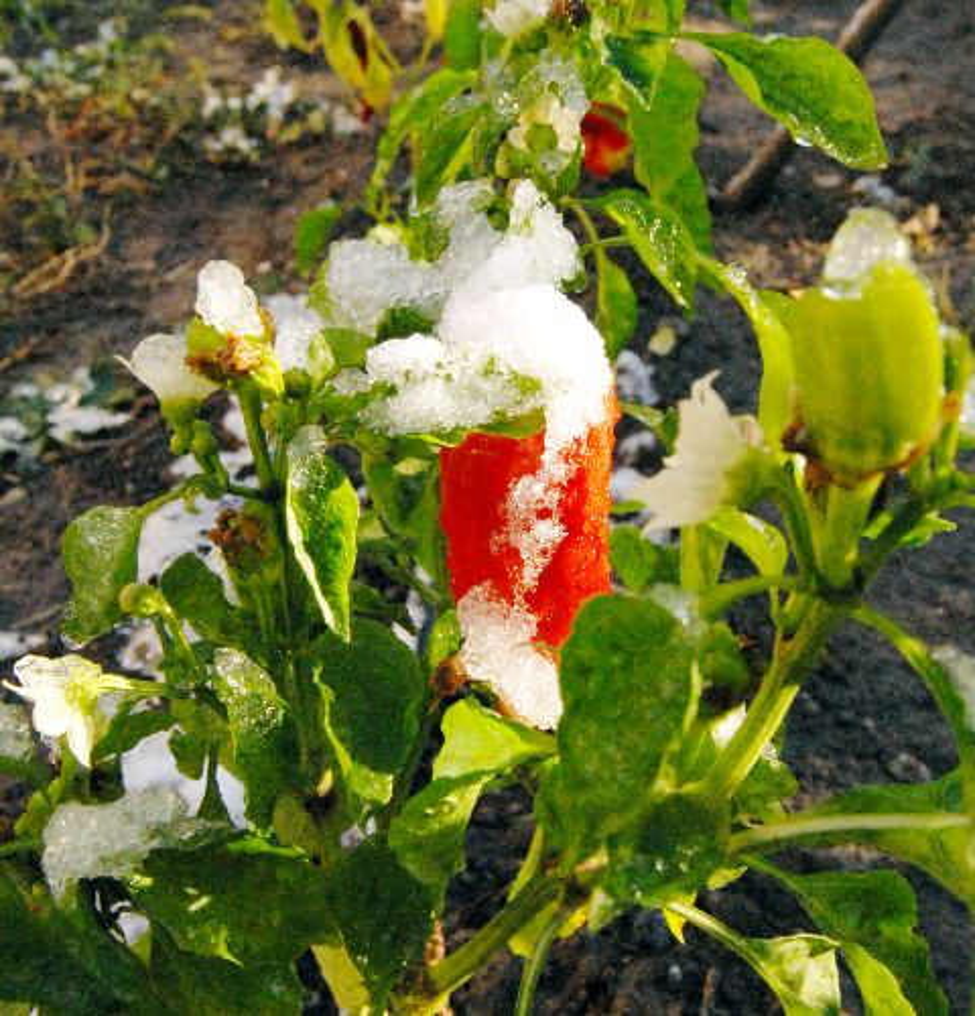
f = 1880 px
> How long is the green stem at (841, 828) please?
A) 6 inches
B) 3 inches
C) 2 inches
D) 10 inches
C)
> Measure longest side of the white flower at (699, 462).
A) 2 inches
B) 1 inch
B)
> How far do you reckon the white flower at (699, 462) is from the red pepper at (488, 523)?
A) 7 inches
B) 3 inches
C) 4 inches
C)
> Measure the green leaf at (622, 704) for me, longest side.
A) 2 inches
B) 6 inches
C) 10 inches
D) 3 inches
A)
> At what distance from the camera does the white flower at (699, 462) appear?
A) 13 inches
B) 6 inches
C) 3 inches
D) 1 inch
A)
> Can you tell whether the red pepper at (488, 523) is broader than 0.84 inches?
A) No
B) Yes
B)
